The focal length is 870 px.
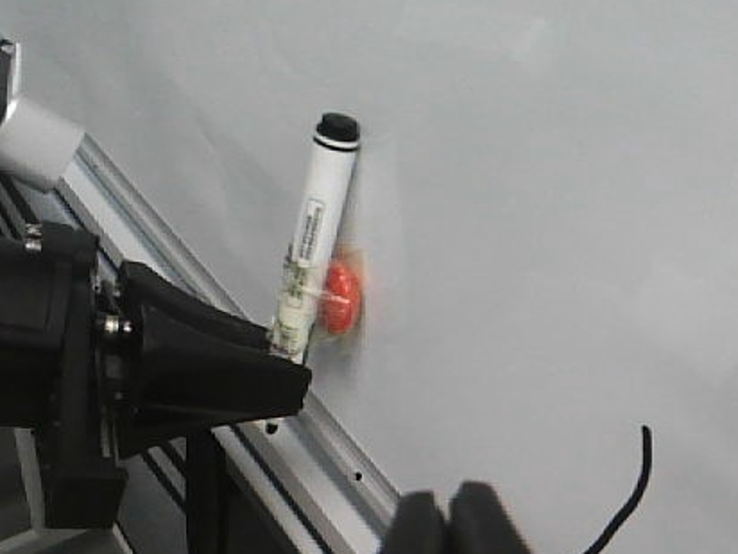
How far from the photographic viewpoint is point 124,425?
0.929 ft

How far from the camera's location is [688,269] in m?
0.20

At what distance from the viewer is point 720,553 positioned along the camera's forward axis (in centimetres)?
21.6

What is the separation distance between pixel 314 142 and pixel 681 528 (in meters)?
0.17

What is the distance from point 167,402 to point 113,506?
54mm

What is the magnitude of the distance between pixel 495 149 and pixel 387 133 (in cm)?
5.3

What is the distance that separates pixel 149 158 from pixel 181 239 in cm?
4.5

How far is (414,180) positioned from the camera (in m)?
0.29

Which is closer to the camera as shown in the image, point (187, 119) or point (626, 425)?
point (626, 425)

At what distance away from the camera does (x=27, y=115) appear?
26.8 cm

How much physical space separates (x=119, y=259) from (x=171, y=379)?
11.07 inches

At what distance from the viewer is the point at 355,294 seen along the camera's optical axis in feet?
1.09

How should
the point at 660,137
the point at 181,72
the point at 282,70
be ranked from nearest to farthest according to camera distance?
1. the point at 660,137
2. the point at 282,70
3. the point at 181,72

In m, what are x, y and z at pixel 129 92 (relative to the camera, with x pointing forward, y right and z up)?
(0.481, -0.124, 0.096)

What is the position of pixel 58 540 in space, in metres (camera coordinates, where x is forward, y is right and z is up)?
(1.258, -0.428, -0.366)

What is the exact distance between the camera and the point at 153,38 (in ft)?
1.43

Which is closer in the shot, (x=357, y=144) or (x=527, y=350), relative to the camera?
(x=527, y=350)

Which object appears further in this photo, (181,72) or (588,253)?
(181,72)

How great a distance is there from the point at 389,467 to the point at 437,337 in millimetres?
78

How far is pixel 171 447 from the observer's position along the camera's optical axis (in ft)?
1.94

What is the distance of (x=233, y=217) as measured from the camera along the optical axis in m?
0.41

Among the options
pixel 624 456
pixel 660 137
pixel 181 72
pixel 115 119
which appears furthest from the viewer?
pixel 115 119

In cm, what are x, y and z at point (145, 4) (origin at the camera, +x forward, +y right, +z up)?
(43.3, -10.4, 12.8)
